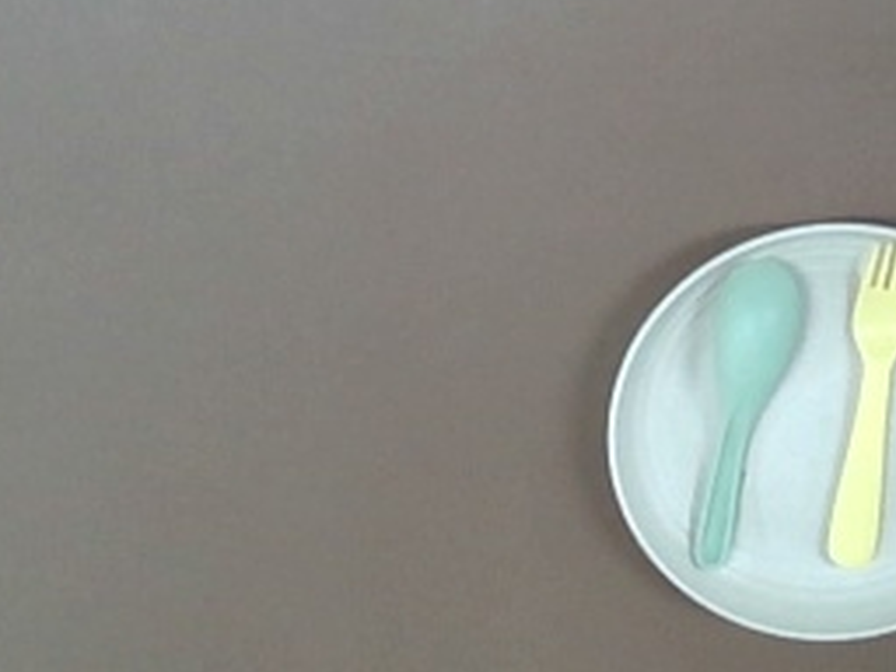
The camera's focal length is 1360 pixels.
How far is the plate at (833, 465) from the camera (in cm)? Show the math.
Real size: about 19.8 cm
Endpoints: (833, 225), (833, 638)
Apparent size = 638 - 225 = 413 px
Distance from the camera = focal length * real size / apparent size = 1360 * 19.8 / 413 = 65.2 cm
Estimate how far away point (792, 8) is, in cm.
57.9
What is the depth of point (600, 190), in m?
0.60
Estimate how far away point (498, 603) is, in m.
0.65
